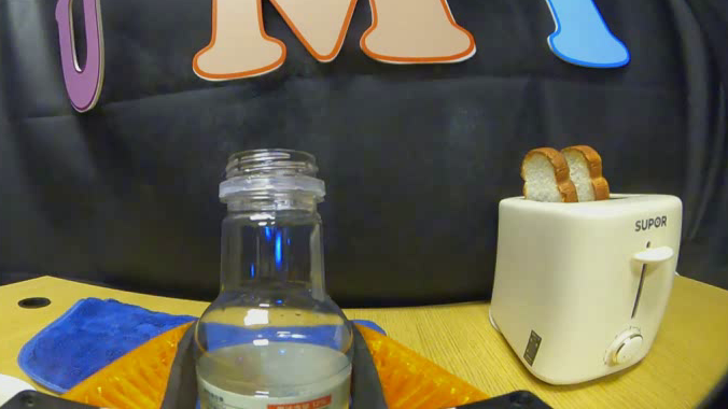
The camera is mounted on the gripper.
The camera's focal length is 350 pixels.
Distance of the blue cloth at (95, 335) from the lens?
Around 23.8 cm.
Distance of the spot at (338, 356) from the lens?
Around 11.2 cm.
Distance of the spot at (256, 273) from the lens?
Around 11.1 cm.
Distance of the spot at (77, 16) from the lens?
Around 33.4 cm.
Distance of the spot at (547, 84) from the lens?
Around 39.2 cm.
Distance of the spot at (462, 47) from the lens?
Around 38.7 cm.
